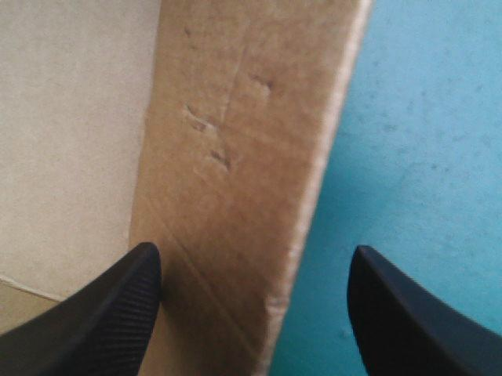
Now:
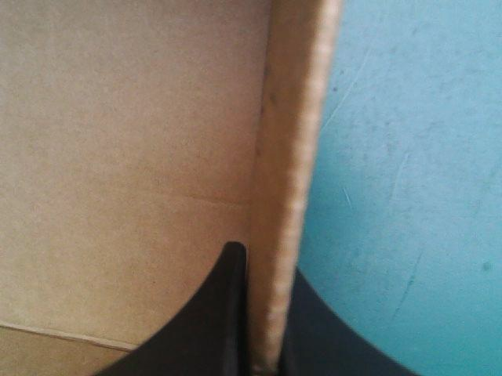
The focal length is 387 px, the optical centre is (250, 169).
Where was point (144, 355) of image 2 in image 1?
on the gripper
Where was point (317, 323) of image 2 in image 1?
on the gripper
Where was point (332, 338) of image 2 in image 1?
on the gripper
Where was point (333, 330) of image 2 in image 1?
on the gripper
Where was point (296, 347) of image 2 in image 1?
on the gripper
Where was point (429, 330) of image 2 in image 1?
out of view
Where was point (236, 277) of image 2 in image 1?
on the gripper
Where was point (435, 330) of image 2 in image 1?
out of view
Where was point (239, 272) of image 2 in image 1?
on the gripper
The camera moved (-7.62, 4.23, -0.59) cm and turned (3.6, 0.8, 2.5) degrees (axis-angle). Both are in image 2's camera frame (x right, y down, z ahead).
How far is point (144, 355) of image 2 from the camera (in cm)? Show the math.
In image 1: it moves with the camera, so can't triangulate
Estimated depth ≈ 6.4 cm
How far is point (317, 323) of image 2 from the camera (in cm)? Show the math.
In image 1: it moves with the camera, so can't triangulate
Estimated depth ≈ 7.7 cm
